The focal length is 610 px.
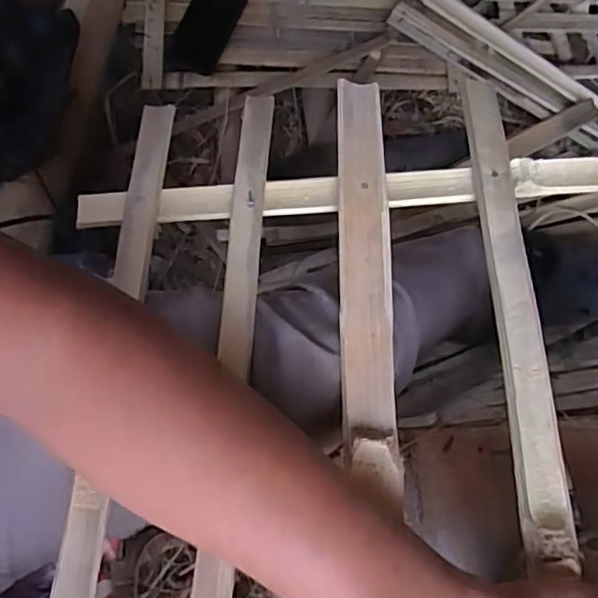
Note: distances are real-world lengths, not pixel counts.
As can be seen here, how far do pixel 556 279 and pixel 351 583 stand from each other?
0.58m

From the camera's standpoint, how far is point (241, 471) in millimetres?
275

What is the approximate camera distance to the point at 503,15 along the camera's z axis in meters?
1.01

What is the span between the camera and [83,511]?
12.80 inches

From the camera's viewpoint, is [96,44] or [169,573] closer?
[169,573]

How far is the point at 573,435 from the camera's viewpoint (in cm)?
45.3

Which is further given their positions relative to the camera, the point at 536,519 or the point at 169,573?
the point at 169,573

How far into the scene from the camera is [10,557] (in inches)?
15.43

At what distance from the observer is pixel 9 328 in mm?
245

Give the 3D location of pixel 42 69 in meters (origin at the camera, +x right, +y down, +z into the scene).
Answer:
(-0.358, -0.321, 0.813)

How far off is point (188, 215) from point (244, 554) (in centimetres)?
22.5

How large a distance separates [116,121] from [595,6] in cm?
80.5

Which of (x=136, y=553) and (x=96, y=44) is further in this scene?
(x=96, y=44)

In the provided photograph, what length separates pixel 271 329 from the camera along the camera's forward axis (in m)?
0.37

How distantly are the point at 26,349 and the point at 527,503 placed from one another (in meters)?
0.26

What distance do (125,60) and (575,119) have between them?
27.01 inches

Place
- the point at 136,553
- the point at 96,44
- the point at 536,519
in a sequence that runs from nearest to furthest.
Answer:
the point at 536,519
the point at 136,553
the point at 96,44

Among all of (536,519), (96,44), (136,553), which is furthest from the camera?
(96,44)

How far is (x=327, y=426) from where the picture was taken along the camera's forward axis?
1.228 ft

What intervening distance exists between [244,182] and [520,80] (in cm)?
68.9

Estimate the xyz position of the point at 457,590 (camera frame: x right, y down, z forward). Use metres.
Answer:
(0.069, 0.126, 0.285)

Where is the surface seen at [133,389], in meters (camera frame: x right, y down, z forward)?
(-0.072, 0.038, 0.268)

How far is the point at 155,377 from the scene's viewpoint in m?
0.27
